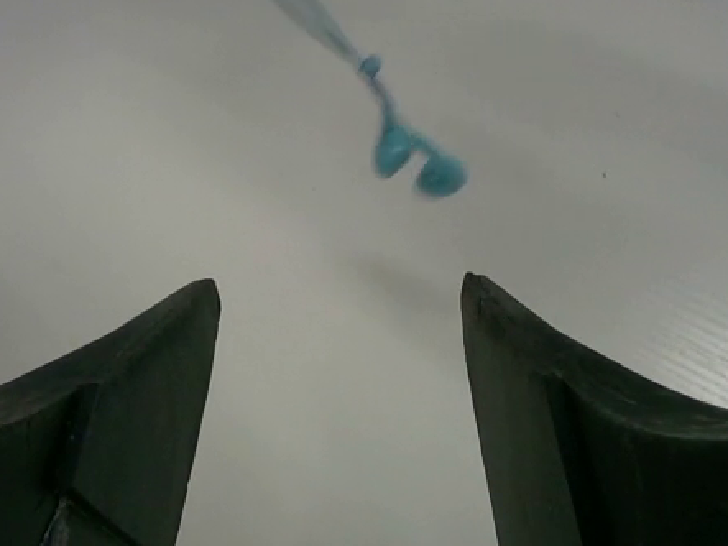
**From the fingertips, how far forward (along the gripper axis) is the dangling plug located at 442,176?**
About 14.6 centimeters

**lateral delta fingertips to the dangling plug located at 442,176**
Right 4.8 centimeters

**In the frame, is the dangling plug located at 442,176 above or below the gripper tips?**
Above

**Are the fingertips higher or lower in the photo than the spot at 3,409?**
Higher

